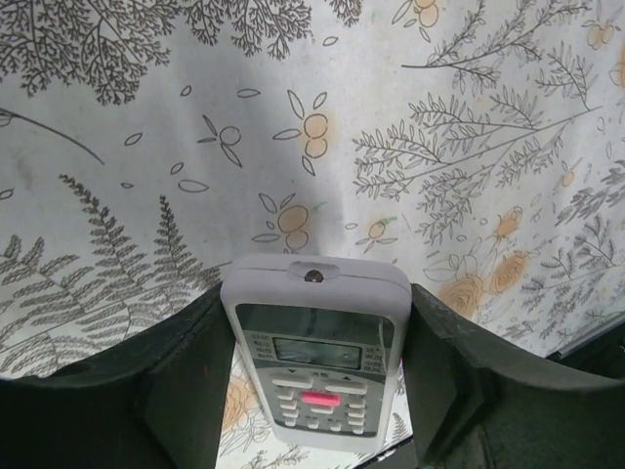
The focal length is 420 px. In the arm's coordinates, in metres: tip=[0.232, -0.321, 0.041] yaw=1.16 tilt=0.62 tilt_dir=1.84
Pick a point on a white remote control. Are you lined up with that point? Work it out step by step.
White remote control: at (317, 310)
Where the gripper would land if lowered straight down: (323, 291)
Offset right in the picture ≈ -0.017 m
Offset up in the picture ≈ 0.018 m, ignoring height (the point only appears below the landing spot because of the viewpoint)
Picture right, in the arm's axes = (cos(yaw), sin(yaw)) = (cos(1.16), sin(1.16)) = (0.399, 0.917)
Picture up, in the arm's axes = (-sin(yaw), cos(yaw)) = (-0.917, 0.399)
Move = offset right × picture right + offset up × picture up = -0.017 × (0.399, 0.917) + 0.018 × (-0.917, 0.399) = (-0.023, -0.008) m
New position = tip + move = (0.232, -0.321) + (-0.023, -0.008) = (0.209, -0.329) m
Length of the move = √((-0.023)² + (-0.008)²) = 0.024 m
Lined up (within 0.02 m)? 0.024 ≥ 0.02, so no
